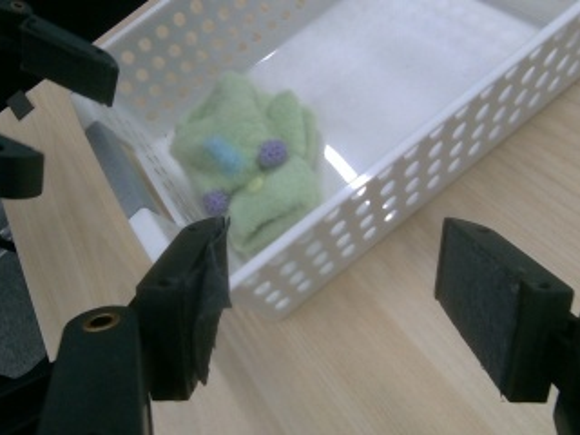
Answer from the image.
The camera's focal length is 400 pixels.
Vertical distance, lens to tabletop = 9 inches.
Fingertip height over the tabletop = 5 inches.
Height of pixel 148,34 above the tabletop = 3 inches.
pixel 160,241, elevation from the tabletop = 3 inches.
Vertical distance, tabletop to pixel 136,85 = 2 inches.
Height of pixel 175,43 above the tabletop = 2 inches.
